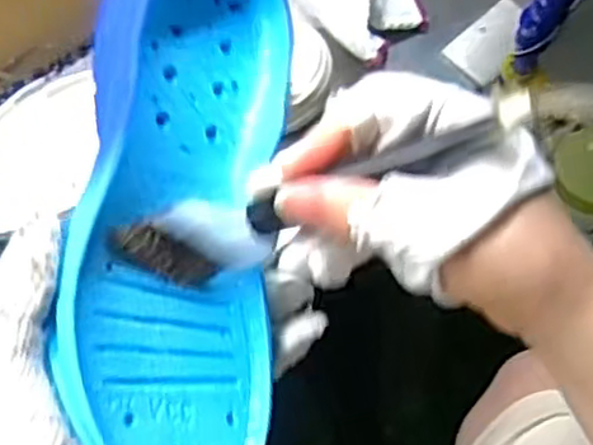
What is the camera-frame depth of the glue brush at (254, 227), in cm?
31.8
